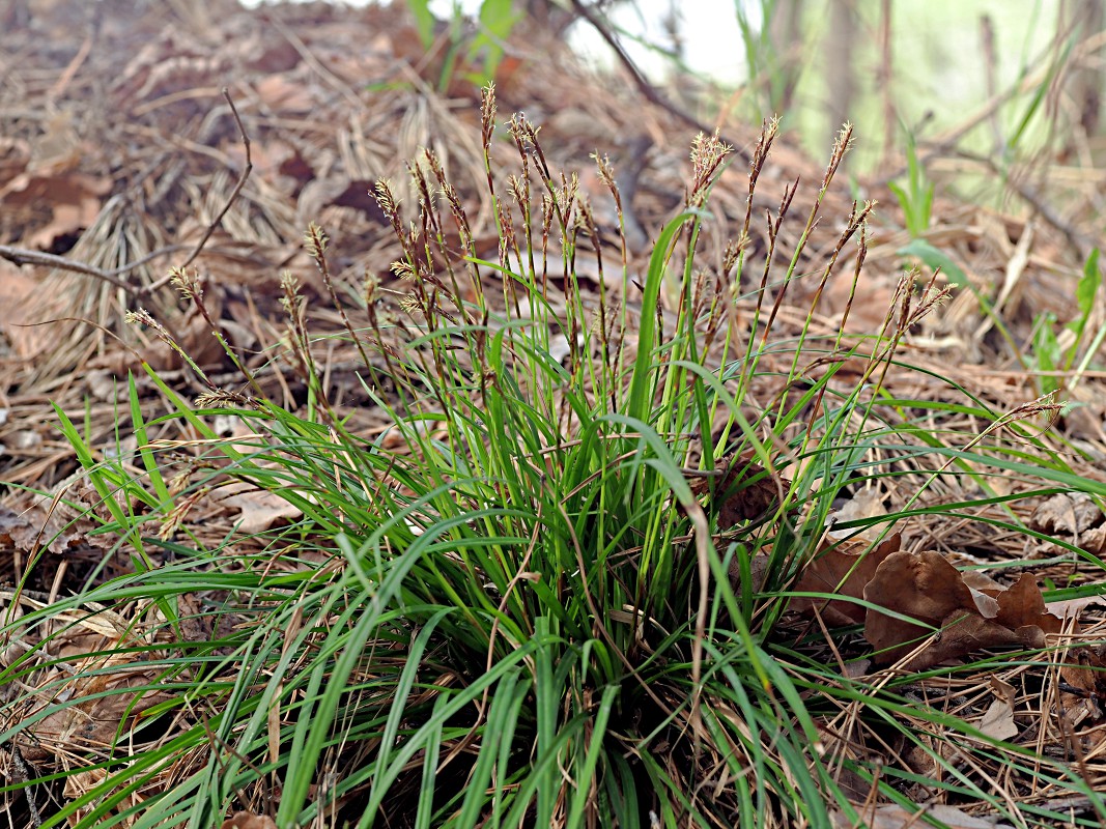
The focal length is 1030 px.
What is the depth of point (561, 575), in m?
0.315
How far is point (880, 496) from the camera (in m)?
0.420
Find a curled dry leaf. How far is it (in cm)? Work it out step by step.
Pixel: (947, 612)
Opposite edges: (863, 597), (1058, 622)
Size in pixels = √((1058 − 863)² + (622 − 597)²) = 197 px
Real size ≈ 6.2 cm
Depth = focal length × real size / size in pixels = 1030 × 6.2 / 197 = 32.4 cm
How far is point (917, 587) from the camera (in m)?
0.323
